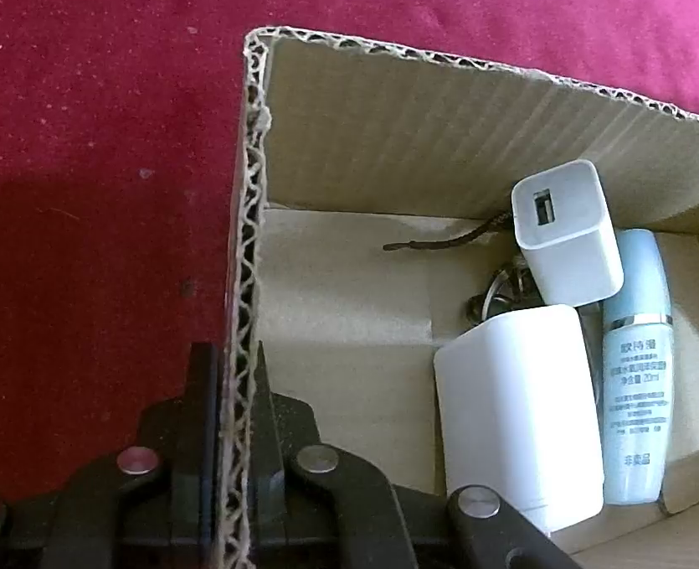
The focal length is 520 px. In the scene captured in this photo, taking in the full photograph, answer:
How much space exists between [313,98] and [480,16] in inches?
5.63

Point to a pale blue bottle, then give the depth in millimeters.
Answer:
[641,359], 143 millimeters

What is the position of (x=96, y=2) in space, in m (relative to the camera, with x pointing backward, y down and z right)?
(-0.158, -0.108, -0.092)

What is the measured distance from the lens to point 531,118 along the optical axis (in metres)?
0.11

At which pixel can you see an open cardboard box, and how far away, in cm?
(440, 116), 11.2 cm

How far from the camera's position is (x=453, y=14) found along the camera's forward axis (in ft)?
0.65

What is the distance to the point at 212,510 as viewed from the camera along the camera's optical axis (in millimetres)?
68

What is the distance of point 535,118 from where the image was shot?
114 mm

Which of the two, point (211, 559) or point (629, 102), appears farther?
point (629, 102)

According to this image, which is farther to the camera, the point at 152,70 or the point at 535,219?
the point at 152,70

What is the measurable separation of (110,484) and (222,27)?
0.16 metres

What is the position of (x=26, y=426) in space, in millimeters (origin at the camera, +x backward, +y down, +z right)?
(-110, 39, -80)

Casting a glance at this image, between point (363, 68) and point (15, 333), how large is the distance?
0.361ft

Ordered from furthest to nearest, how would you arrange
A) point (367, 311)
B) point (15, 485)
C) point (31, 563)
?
1. point (367, 311)
2. point (15, 485)
3. point (31, 563)

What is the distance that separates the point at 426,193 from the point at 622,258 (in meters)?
0.07

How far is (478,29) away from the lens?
7.86 inches

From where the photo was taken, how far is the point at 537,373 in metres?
0.11

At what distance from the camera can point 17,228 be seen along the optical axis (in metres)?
0.12

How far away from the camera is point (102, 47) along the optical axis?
0.15 m
